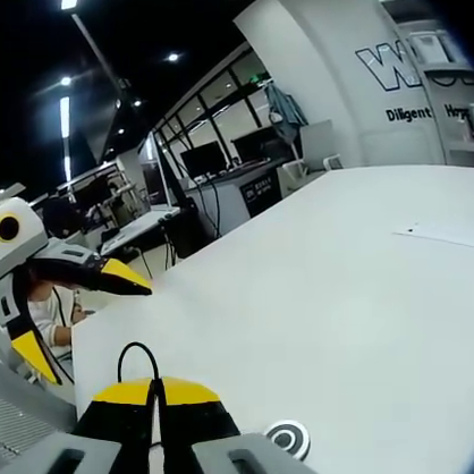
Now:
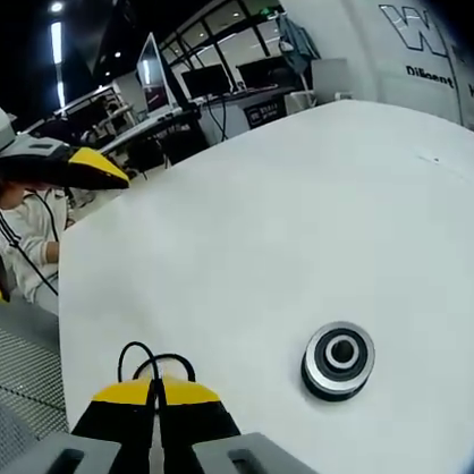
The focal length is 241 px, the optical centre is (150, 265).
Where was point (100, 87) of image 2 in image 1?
[104, 163]
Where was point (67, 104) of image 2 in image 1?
[73, 179]
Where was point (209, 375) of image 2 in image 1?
hidden
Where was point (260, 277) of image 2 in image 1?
[235, 383]
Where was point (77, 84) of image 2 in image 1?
[84, 160]
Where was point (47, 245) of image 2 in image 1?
[55, 329]
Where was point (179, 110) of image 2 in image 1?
[177, 210]
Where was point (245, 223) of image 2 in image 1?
[229, 335]
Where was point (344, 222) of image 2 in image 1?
[310, 329]
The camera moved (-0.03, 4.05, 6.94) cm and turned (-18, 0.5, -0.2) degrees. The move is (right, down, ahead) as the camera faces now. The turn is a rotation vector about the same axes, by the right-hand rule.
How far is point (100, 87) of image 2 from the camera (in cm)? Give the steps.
Match in image 1: (104, 163)
Lens distortion: too large to triangulate
Estimated depth ≈ 407.8 cm
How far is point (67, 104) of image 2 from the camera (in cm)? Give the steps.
Match in image 1: (73, 179)
Lens distortion: too large to triangulate
Estimated depth ≈ 416.0 cm
